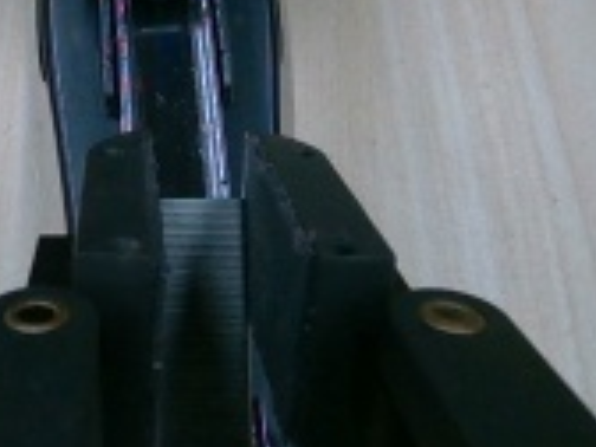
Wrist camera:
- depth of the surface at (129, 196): 3.3 in
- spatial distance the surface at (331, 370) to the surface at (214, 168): 2.1 in
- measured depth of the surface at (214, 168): 4.9 in
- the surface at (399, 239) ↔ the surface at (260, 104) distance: 1.6 in
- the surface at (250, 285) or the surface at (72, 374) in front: the surface at (72, 374)
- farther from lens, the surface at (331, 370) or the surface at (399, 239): the surface at (399, 239)
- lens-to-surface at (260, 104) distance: 6.0 in
